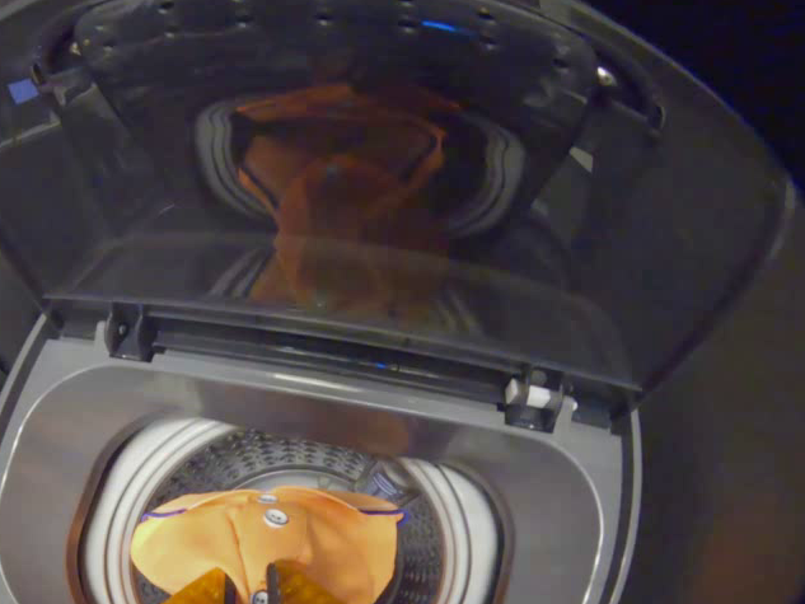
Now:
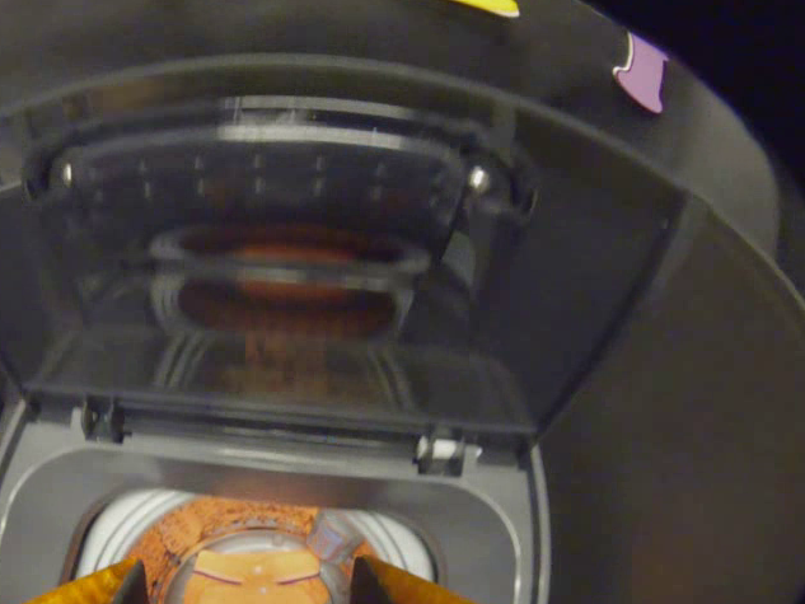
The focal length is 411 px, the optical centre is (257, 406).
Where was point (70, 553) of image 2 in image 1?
[91, 482]
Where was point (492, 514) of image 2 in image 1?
[580, 479]
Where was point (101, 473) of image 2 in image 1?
[130, 397]
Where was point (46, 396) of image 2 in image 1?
[70, 308]
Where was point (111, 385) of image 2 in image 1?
[144, 295]
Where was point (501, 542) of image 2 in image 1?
[584, 513]
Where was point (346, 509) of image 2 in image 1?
[408, 456]
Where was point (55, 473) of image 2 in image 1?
[76, 394]
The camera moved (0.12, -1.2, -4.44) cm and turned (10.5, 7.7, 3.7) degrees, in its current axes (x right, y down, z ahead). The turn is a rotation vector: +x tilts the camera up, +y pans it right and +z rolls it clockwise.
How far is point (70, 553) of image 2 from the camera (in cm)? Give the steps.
Match in image 1: (91, 482)
Lens distortion: too large to triangulate
Depth ≈ 27.7 cm
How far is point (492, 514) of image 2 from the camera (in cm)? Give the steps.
Match in image 1: (580, 479)
Lens distortion: too large to triangulate
Depth ≈ 21.4 cm
